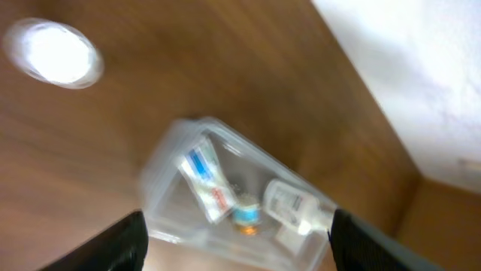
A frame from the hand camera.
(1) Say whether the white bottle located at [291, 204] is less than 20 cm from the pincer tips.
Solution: Nope
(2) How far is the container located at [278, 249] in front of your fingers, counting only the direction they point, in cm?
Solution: 25.7 cm
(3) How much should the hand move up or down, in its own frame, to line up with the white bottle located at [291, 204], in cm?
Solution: 19.9 cm down
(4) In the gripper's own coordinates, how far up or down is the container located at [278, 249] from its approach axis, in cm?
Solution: 33.3 cm down
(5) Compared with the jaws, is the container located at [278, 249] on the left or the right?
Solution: Right
